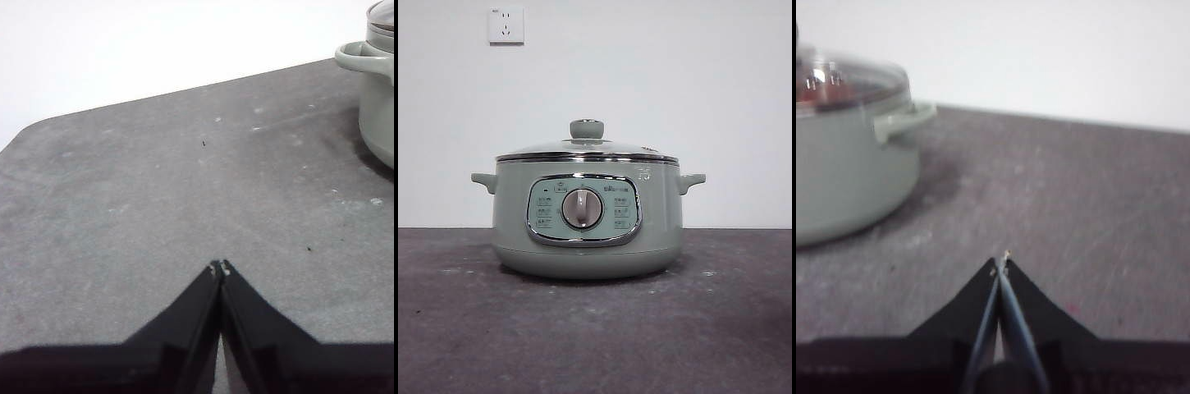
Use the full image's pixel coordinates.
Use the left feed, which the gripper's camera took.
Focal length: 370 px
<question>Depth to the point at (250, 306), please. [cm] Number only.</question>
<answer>9.5</answer>
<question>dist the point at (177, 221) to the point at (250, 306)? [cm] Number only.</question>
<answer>28.2</answer>
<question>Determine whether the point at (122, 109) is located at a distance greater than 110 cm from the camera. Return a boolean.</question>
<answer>false</answer>
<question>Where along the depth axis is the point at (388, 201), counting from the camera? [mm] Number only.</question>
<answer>326</answer>
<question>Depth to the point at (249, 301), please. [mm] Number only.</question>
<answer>98</answer>
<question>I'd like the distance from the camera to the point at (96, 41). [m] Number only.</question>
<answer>0.710</answer>
